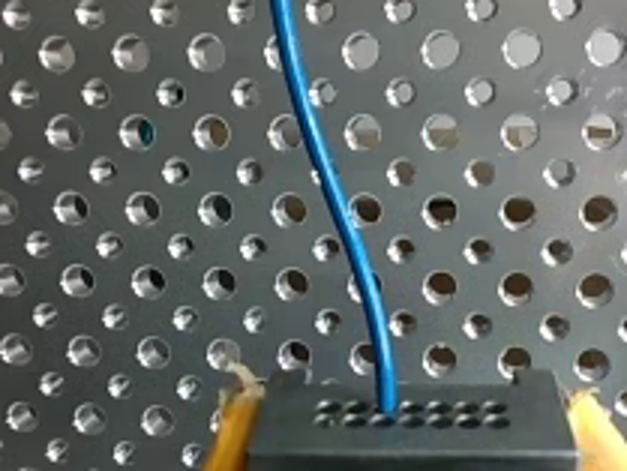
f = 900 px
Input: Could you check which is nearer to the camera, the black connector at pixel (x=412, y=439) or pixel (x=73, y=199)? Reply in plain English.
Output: The black connector at pixel (x=412, y=439), by the look of it.
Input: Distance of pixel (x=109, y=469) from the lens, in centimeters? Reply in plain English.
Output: 26.2 cm, roughly.
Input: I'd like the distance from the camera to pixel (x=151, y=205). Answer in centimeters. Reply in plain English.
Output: It's roughly 25.0 cm from the lens.
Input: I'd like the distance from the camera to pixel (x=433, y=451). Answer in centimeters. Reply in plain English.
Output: Maybe 10.6 cm.
